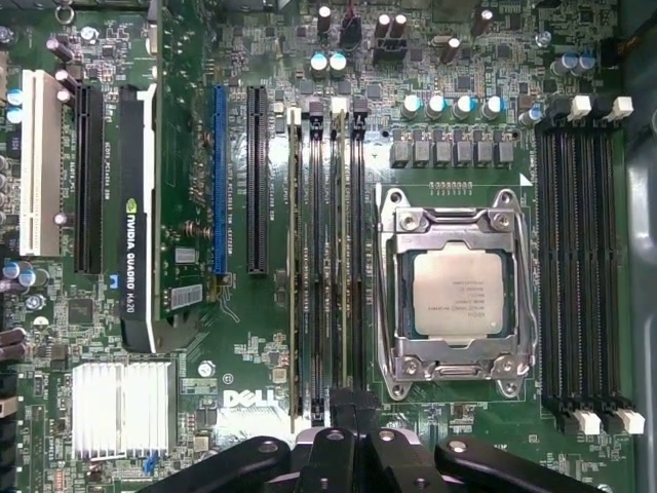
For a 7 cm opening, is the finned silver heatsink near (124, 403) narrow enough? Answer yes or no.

yes

